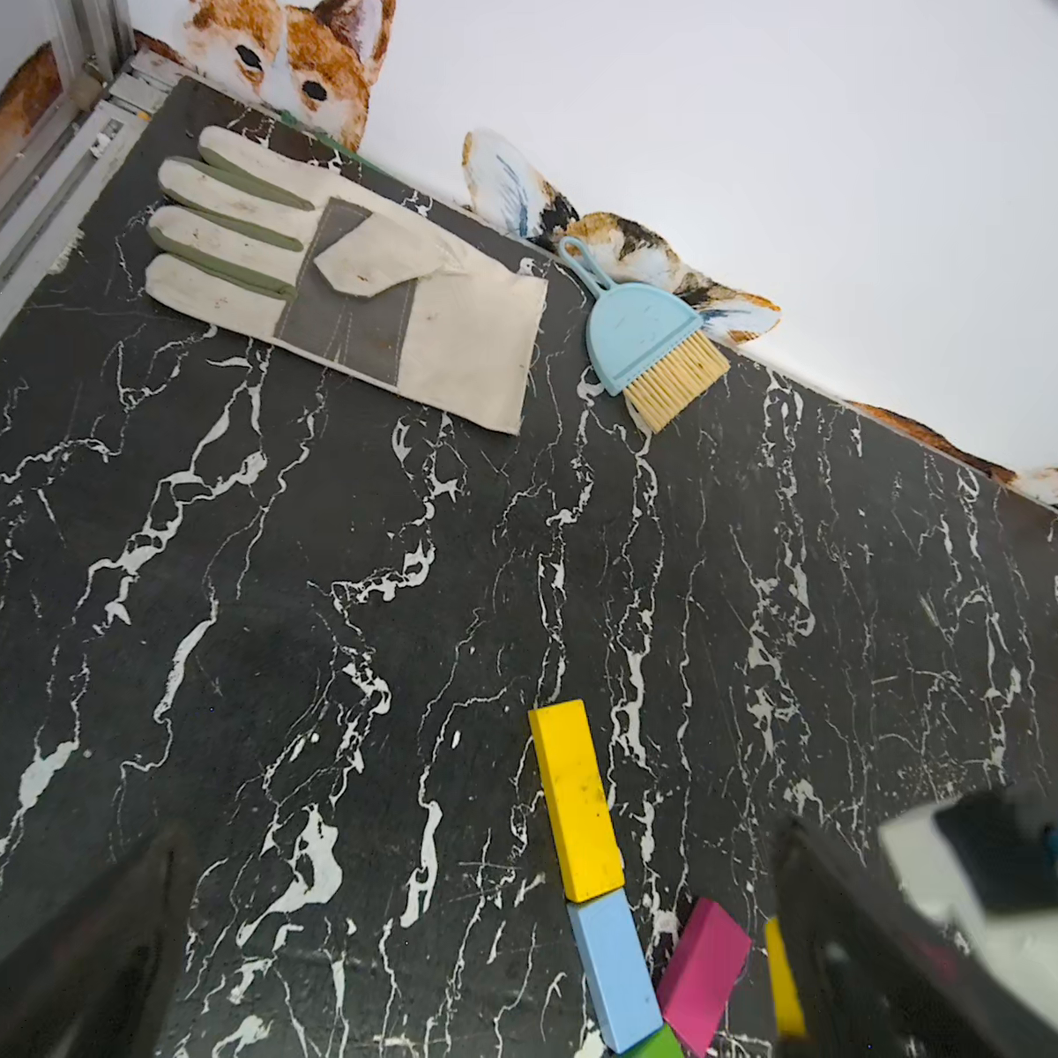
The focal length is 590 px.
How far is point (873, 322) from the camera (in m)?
0.485
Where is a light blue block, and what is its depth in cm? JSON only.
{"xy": [609, 949], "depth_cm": 29.6}
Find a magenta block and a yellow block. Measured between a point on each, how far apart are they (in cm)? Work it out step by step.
Magenta block: at (710, 957), depth ≈ 31.1 cm
Yellow block: at (592, 865), depth ≈ 30.7 cm
Gap across the image ≈ 7.9 cm
Depth gap = 31.1 - 30.7 = 0.4 cm
Total distance = √(gap across the image² + depth gap²) = √(7.9² + 0.4²) = 7.9 cm
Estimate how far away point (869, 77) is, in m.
0.352
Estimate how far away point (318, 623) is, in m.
0.318
